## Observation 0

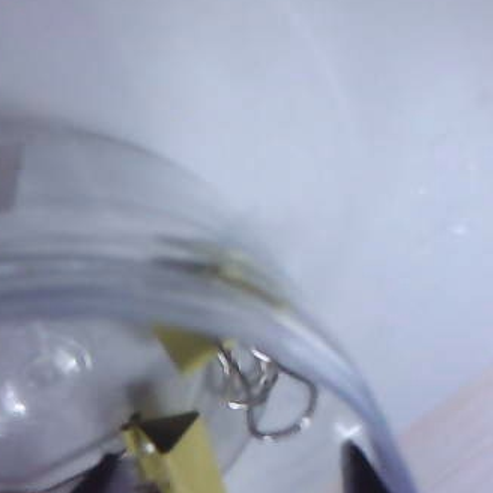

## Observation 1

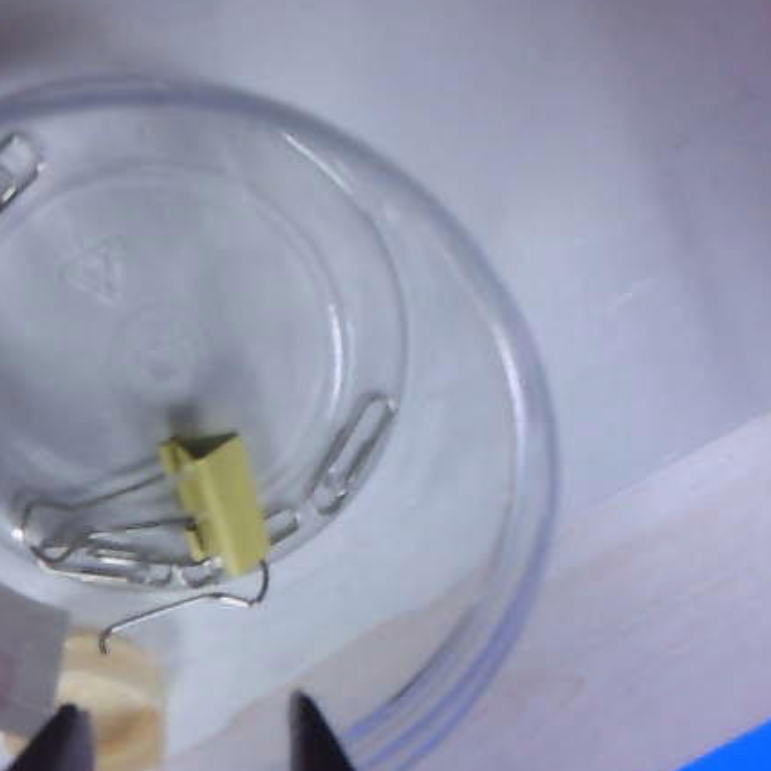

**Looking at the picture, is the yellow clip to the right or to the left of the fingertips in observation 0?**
Left.

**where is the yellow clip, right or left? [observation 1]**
Left.

